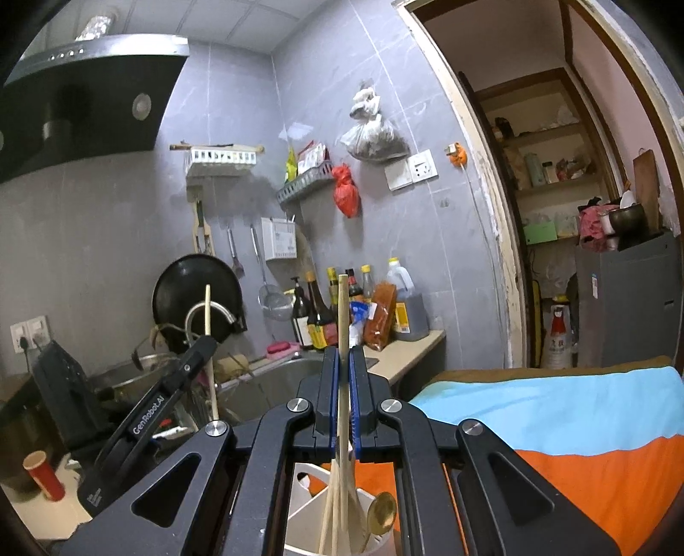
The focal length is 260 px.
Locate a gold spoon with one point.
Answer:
(382, 516)

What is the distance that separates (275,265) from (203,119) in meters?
0.693

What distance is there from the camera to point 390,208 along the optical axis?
818mm

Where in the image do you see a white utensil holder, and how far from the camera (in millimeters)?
(308, 509), 133 millimeters

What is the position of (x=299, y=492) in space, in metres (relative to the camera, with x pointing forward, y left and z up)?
(0.185, 0.037, -0.191)

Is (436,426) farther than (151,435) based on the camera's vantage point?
No

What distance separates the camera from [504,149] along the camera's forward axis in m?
1.456

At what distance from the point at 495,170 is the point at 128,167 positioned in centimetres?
115.6

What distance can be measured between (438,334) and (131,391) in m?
0.810

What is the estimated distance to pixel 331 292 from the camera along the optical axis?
93.6 centimetres

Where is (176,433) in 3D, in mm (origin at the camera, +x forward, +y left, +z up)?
(335, 281, -254)

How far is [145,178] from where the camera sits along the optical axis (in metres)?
0.652

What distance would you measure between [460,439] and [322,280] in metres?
1.006

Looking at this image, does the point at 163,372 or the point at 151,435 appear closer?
the point at 151,435

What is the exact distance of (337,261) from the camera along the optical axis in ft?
3.364

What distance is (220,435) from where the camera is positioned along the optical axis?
0.061m

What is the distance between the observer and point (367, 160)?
0.778 metres

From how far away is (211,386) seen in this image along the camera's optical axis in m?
0.197

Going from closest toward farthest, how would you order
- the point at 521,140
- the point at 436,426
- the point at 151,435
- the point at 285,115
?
the point at 436,426, the point at 151,435, the point at 285,115, the point at 521,140
